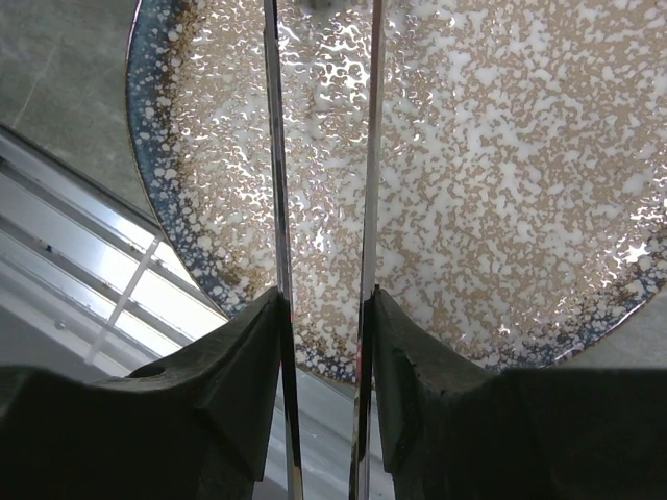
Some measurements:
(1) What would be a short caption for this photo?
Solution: Gripper over a speckled round surface
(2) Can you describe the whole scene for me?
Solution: The camera looks down past two dark gripper fingers with long, thin metallic strips reaching up the photo. Beyond them is a large round object with a mottled brown and white surface and a darker blue-grey rim. It rests on a grey surface, and shiny metal bars run diagonally on the left.
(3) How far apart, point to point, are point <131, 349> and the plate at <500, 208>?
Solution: Roughly 21.6cm
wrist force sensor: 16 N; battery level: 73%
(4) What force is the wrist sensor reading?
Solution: The wrist force sensor reads 16 N.
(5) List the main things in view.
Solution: Gripper fingers, round speckled object, metal bars, grey surface
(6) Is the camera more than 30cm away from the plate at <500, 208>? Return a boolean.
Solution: False
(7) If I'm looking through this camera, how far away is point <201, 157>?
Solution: Roughly 20.5cm
